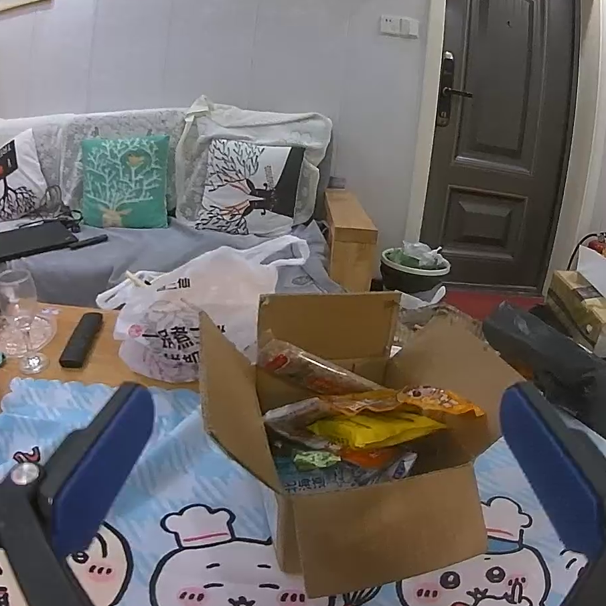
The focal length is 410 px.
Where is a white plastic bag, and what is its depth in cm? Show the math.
Pixel: (156, 327)
Edge pixels: (196, 258), (232, 342)
Apparent size = sqrt((232 - 196)^2 + (342 - 258)^2) = 91 px
Real size ≈ 10.4 cm
Depth = focal length * real size / apparent size = 410 * 10.4 / 91 = 46.9 cm
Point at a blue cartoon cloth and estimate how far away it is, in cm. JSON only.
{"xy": [179, 568], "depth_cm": 24.8}
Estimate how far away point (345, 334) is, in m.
0.375
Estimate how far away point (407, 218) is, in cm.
187.5
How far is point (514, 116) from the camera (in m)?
1.942
